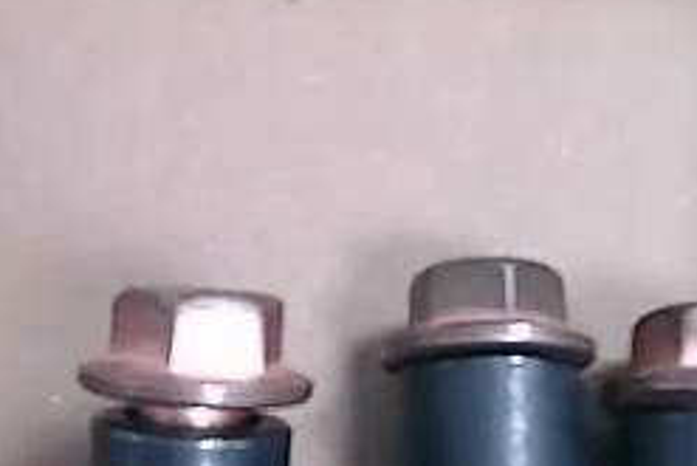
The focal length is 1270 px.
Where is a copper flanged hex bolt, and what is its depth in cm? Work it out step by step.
Pixel: (190, 357)
Endpoints: (196, 289), (196, 425)
Size in pixels = 425 - 289 = 136 px
Physical size ≈ 1.3 cm
Distance = focal length · physical size / size in pixels = 1270 · 1.3 / 136 = 12.1 cm
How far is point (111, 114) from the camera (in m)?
0.15
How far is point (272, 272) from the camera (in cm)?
14.6
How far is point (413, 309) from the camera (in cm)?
12.9
